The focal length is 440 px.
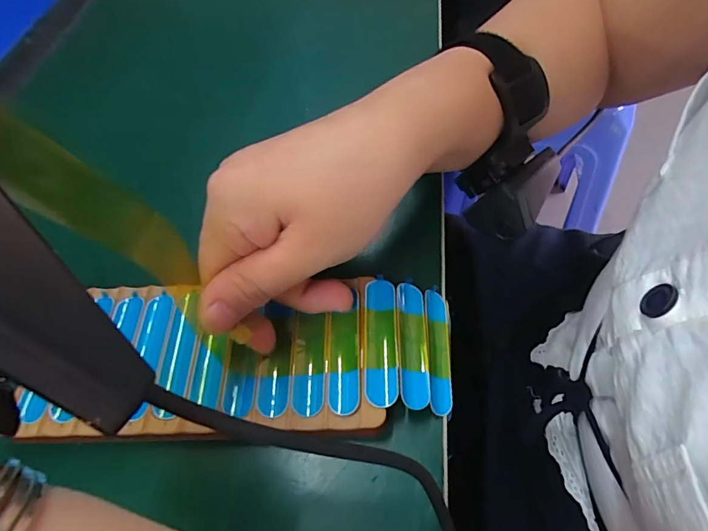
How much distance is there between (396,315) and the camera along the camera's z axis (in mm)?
214

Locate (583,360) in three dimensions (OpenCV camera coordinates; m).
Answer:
(0.147, 0.061, 0.282)

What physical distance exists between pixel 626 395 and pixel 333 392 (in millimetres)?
125

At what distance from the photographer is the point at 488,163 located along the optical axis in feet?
0.772

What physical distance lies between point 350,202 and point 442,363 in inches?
3.69

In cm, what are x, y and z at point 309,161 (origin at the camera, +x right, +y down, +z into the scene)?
(-1.7, -3.9, 16.7)

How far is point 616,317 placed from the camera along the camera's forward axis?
19.5 cm

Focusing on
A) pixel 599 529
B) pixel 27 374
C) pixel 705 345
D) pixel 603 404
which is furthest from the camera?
pixel 599 529

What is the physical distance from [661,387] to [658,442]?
0.067ft

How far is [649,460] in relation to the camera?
0.169 metres

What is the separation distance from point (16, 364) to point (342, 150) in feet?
0.397

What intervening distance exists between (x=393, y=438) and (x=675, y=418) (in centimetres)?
10.8

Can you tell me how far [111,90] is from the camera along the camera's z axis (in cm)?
65.3

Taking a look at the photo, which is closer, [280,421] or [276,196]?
[276,196]

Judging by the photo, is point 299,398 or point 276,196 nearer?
point 276,196

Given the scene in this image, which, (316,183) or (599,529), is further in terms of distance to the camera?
(599,529)

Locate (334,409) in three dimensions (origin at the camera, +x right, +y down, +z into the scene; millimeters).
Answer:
(-9, 62, 190)

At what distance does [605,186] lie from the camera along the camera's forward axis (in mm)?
794

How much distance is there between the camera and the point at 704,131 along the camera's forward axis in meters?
0.174

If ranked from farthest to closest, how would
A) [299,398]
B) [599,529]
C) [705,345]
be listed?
[599,529] > [299,398] > [705,345]

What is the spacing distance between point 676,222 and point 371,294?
13.6 cm

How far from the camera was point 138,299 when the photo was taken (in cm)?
22.8

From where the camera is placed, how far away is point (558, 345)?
0.367 meters
